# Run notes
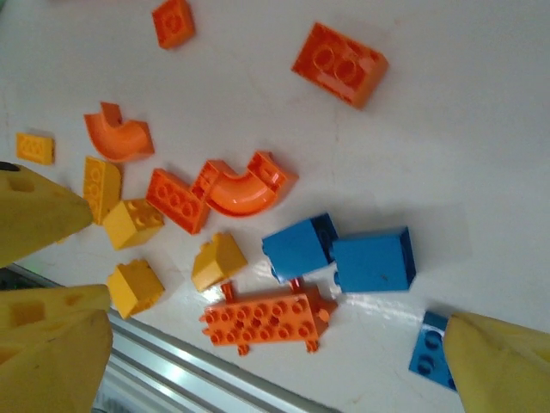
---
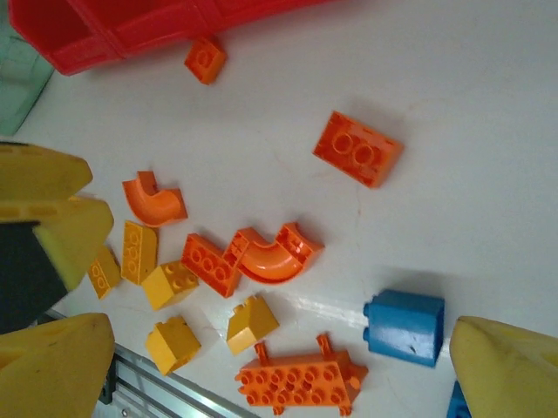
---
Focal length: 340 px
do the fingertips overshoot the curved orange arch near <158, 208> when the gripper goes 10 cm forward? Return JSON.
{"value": false}

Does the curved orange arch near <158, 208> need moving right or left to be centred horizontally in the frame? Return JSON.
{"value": "right"}

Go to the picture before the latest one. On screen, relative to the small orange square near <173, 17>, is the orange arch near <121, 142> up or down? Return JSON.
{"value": "down"}

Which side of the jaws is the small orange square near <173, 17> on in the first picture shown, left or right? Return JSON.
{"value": "left"}

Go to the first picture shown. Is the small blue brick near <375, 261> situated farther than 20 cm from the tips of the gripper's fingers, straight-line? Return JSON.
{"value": false}

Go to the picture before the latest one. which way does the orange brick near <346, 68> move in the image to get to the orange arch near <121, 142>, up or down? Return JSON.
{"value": "down"}

